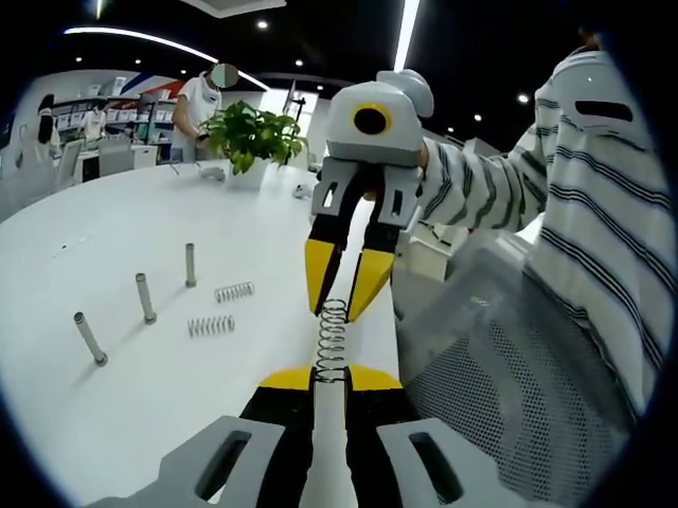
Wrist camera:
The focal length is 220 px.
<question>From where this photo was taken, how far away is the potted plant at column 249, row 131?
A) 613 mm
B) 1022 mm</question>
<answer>A</answer>
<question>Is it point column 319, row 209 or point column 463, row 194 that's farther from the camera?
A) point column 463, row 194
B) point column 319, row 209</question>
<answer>A</answer>
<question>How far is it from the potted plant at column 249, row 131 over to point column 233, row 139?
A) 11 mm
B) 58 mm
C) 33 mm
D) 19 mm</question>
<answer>B</answer>
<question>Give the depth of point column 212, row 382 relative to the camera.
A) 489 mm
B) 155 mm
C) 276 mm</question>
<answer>B</answer>
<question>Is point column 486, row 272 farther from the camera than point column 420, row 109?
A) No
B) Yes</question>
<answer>B</answer>
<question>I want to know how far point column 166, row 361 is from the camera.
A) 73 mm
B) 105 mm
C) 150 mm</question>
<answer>C</answer>
